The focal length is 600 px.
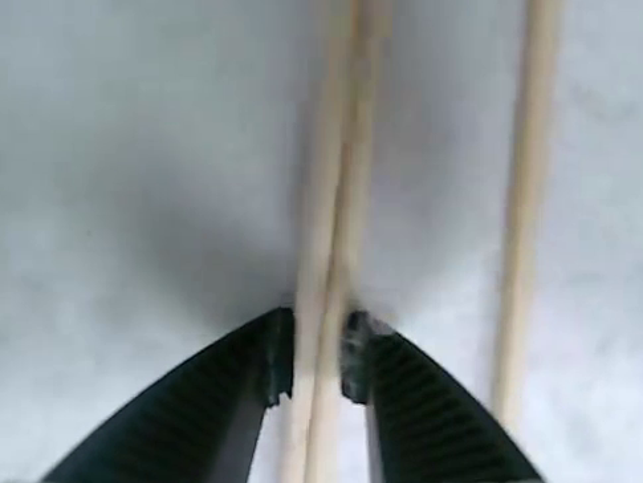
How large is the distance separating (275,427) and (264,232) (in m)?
0.046

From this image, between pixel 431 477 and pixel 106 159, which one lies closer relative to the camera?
pixel 431 477

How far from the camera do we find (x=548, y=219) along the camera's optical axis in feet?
0.446

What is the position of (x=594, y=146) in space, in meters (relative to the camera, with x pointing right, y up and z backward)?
(0.060, 0.021, -0.131)

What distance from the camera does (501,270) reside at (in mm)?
141

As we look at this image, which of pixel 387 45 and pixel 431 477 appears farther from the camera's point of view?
pixel 387 45

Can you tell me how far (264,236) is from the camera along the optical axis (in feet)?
0.449

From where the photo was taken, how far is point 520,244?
13.8 centimetres

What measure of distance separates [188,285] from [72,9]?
6.3 cm

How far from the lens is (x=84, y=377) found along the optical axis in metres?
0.142

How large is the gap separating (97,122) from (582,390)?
13.0 cm

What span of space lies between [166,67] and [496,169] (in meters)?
0.075

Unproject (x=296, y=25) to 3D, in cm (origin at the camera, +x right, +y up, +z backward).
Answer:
(-0.5, 4.5, -12.4)

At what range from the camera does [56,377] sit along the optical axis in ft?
0.462

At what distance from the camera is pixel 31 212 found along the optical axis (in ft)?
0.425

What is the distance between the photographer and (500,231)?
0.138 meters

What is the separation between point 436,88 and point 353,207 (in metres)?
0.032

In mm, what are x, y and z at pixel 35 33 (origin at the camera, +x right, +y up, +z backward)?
(-57, 42, -120)

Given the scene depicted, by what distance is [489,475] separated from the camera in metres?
0.086

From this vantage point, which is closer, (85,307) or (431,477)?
(431,477)

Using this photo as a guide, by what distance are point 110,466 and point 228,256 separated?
0.058 meters
